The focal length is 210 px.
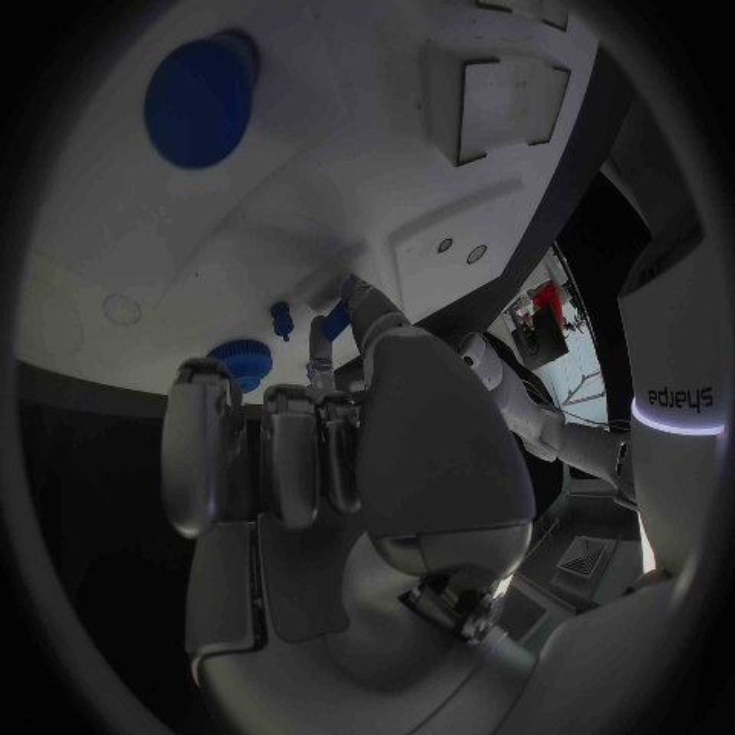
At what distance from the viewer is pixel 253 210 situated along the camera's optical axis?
0.243 ft

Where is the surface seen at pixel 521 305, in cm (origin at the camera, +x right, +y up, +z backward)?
(122.6, 38.0, -128.8)

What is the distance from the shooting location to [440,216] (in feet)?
0.389

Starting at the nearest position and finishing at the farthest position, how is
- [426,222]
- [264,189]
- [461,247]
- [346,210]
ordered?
[264,189]
[346,210]
[426,222]
[461,247]

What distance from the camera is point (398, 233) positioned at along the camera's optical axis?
0.405 ft

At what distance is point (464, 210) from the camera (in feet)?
0.379

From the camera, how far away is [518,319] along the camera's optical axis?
54.66 inches

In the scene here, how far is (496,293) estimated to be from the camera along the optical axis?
0.315 m

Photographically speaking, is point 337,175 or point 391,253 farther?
point 391,253

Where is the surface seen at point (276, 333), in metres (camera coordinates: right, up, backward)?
(-0.060, 0.019, -0.134)

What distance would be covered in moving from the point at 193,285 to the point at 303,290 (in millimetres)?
68

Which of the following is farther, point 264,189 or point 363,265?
point 363,265

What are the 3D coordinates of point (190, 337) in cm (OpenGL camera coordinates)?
(-12.0, 1.6, -11.2)

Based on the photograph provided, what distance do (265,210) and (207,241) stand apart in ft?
0.101

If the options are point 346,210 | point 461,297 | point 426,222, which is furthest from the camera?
point 461,297

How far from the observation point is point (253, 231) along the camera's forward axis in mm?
83

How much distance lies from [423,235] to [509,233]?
0.380 feet

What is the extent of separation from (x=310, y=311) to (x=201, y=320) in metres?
0.081

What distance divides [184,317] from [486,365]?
0.402 metres

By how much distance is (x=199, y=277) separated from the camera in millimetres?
85

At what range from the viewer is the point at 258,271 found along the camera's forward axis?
0.340ft

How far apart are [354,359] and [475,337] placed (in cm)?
21.0

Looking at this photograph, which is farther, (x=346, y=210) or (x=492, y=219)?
(x=492, y=219)
